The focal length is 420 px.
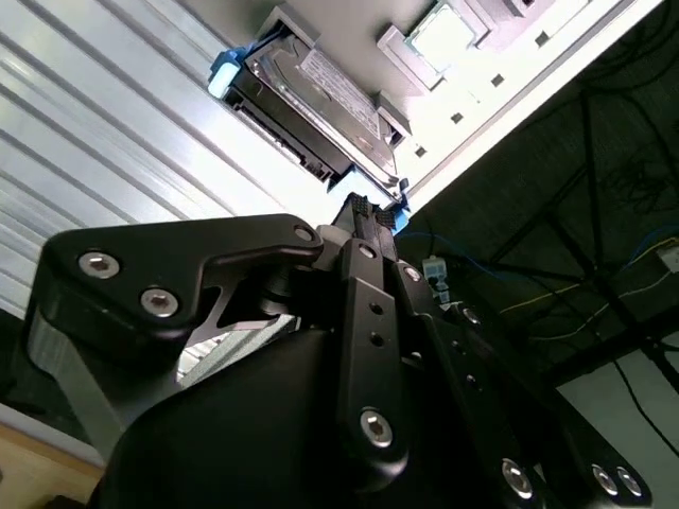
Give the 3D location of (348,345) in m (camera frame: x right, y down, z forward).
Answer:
(0.002, 0.018, 0.079)

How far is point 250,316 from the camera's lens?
10.6 centimetres

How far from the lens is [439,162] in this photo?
36.5 centimetres

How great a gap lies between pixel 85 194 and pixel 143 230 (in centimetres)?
37.6

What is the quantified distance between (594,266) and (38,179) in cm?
111.2

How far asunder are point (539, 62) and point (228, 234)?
31.6 cm

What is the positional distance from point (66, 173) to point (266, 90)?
11.70 inches

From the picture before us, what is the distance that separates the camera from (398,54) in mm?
304

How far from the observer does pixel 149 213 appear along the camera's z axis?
407mm

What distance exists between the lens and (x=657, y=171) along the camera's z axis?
119.6 centimetres

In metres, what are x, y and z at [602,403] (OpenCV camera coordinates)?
(0.923, 0.528, 1.451)

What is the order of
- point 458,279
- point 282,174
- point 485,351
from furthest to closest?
point 458,279
point 282,174
point 485,351

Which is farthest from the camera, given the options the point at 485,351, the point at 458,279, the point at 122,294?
the point at 458,279

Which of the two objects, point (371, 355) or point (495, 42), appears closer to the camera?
point (371, 355)

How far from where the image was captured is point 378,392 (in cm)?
7.1

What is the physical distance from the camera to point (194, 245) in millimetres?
88

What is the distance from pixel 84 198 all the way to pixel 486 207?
112.8cm

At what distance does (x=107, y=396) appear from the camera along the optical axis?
0.214 ft

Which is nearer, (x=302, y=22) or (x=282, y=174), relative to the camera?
(x=302, y=22)

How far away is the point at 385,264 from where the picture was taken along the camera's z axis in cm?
13.2

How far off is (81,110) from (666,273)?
1.679 metres

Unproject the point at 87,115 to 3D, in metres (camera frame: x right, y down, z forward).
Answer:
(-0.214, -0.118, 0.355)

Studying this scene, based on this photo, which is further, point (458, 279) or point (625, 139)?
point (458, 279)
